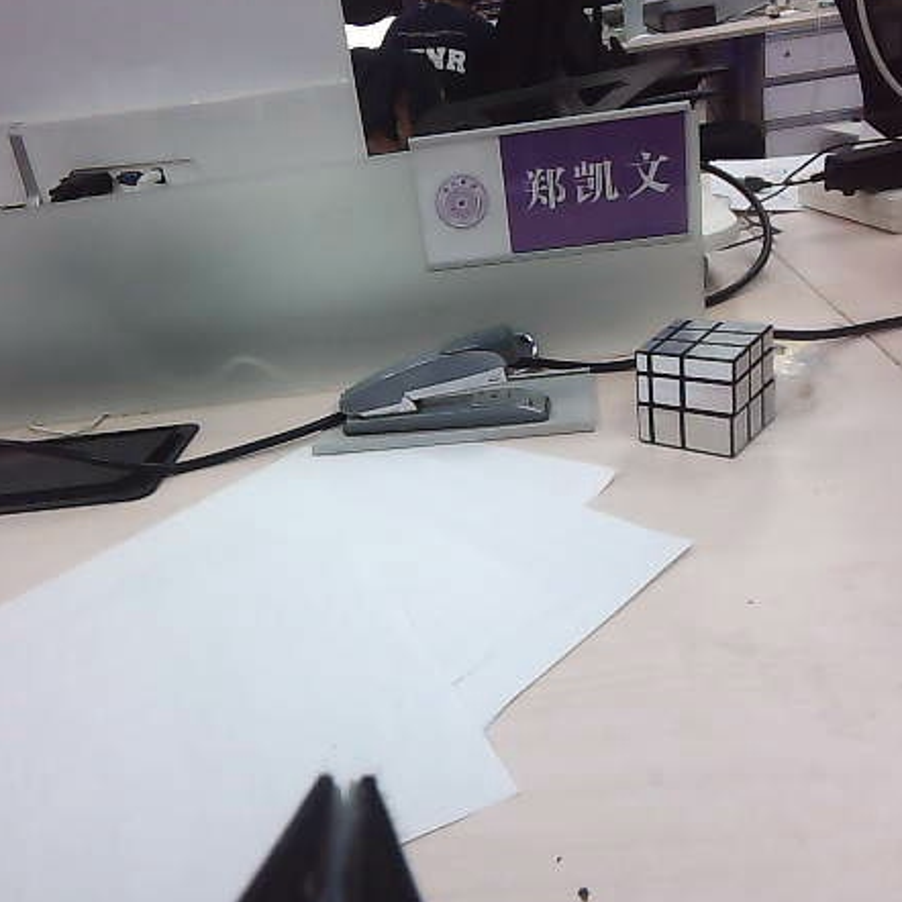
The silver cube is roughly 79 mm across.
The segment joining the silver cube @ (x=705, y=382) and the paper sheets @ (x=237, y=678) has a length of 287 mm.
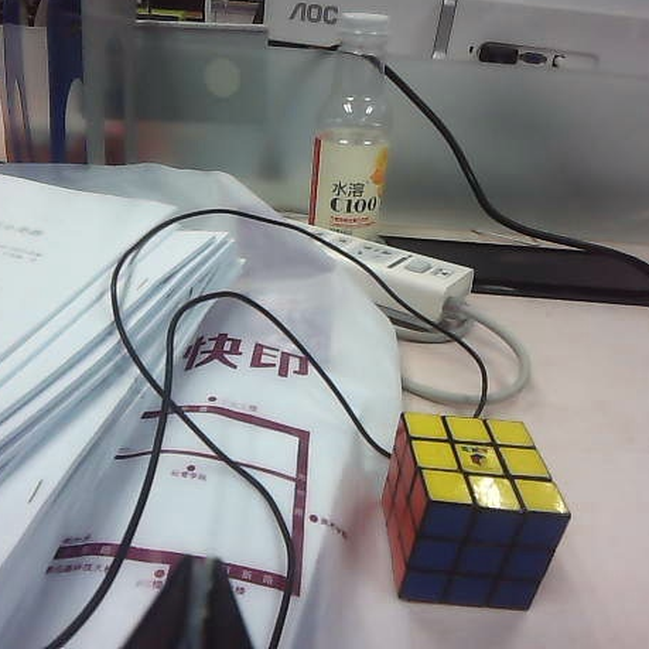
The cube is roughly 83 mm across.
